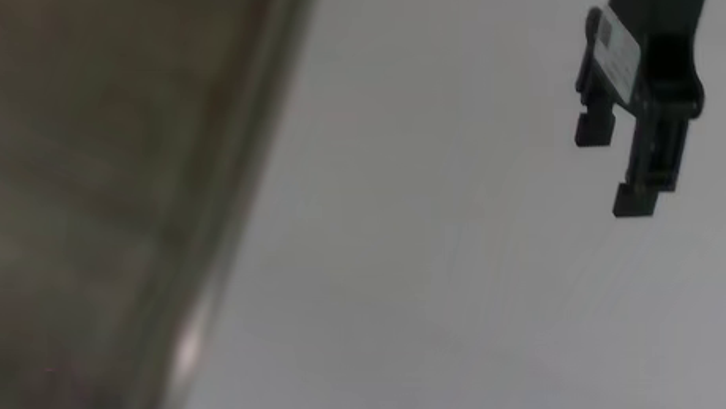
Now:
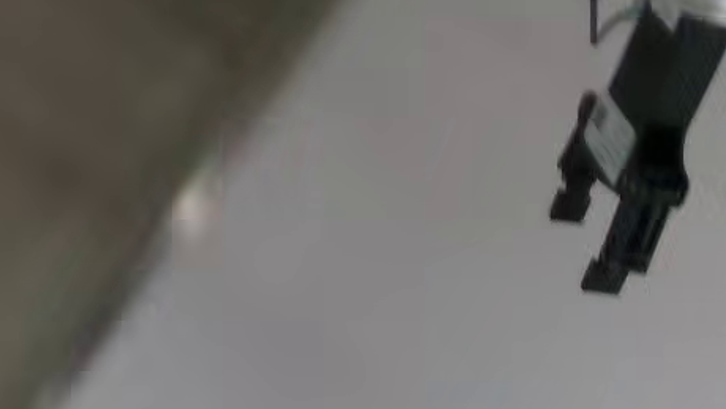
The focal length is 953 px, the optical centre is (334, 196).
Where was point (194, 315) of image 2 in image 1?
[240, 301]
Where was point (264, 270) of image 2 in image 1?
[300, 243]
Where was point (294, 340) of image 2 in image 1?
[342, 306]
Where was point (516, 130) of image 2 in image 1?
[526, 49]
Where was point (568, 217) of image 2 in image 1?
[593, 142]
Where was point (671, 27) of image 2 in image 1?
out of view
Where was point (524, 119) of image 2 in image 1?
[532, 36]
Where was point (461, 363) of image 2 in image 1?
[512, 296]
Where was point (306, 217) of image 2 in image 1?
[331, 181]
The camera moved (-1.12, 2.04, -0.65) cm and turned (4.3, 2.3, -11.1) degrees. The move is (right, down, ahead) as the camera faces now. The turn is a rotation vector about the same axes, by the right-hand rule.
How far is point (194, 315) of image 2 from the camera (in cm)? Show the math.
Same point in image 1: (240, 301)
Lens distortion: small
Without the rotation = (240, 301) rotated by (-4.3, -2.3, 11.1) degrees = (174, 350)
Parallax in y = 350 - 315 = 35 px
Pixels from centre = 350 - 196 = 154 px
Depth = (focal length * move down - pixels from centre * move ahead) / parallax = (953 * 2.04 - 154 * (-0.65)) / 35 = (1944.12 - (-100.1)) / 35 = 2044.22 / 35 = 58.4 cm
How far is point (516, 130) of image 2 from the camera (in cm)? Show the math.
Same point in image 1: (526, 49)
Lens distortion: small
Without the rotation = (526, 49) rotated by (-4.3, -2.3, 11.1) degrees = (503, 157)
Parallax in y = 157 - 130 = 27 px
Pixels from centre = 157 - 196 = -39 px
Depth = (focal length * move down - pixels from centre * move ahead) / parallax = (953 * 2.04 - (-39) * (-0.65)) / 27 = (1944.12 - 25.35) / 27 = 1918.77 / 27 = 71.1 cm
